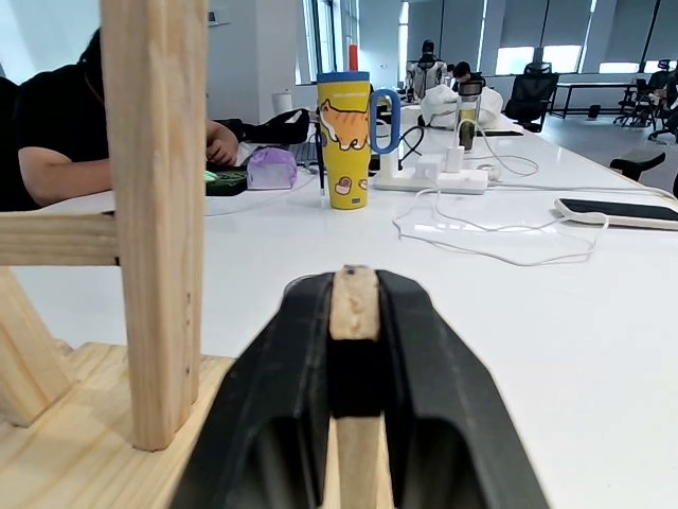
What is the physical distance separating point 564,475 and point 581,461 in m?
0.014

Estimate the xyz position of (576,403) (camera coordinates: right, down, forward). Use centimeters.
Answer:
(13.8, 7.9, 19.0)

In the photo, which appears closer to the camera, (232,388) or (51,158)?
(232,388)

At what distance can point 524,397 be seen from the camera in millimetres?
195

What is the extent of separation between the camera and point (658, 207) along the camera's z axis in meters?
0.430

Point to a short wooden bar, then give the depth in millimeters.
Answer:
(354, 287), 83 millimeters

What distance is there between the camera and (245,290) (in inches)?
12.19

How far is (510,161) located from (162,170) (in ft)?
2.536

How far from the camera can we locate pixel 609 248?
35.2 cm

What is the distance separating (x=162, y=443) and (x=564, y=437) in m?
0.207

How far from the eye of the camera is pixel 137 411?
0.156 metres

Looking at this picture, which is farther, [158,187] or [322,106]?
[322,106]

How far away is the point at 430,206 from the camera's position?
0.491m

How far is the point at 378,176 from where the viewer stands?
1.950 feet

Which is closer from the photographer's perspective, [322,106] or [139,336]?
[139,336]

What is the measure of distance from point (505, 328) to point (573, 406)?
7.0cm

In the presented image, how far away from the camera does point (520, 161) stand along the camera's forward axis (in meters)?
0.715

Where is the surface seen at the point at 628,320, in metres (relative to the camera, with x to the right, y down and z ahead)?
(0.222, 0.040, 0.250)
